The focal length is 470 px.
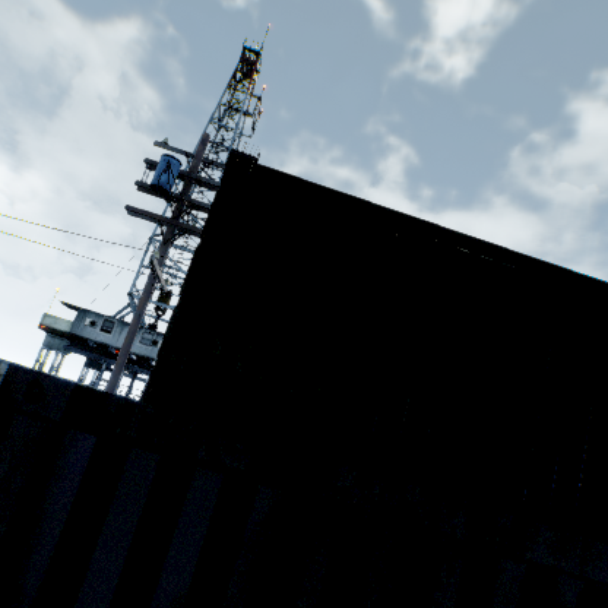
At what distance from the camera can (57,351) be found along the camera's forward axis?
1191 inches

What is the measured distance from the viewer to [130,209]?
11065mm

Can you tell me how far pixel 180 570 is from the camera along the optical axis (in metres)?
1.90

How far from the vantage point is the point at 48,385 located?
1.98 m

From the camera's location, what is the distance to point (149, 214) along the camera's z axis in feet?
36.4

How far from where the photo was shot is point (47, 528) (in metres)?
1.86

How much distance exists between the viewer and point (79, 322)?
2965cm

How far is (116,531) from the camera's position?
1906mm

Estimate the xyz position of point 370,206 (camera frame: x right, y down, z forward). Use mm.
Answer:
(747, -1111, 5601)

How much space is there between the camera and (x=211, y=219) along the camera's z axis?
17.0ft
